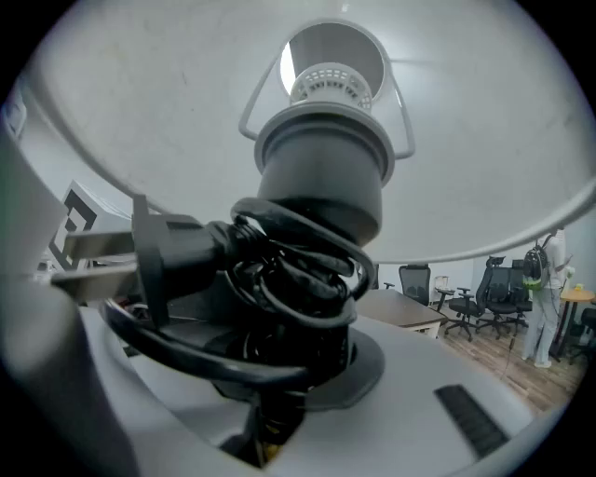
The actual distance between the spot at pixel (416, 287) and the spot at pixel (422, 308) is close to ninety-three centimetres.
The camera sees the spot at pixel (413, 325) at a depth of sixty-four centimetres.
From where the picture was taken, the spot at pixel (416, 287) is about one hundred fifty-two centimetres away.
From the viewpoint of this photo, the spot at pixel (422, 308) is eighty-three centimetres away.
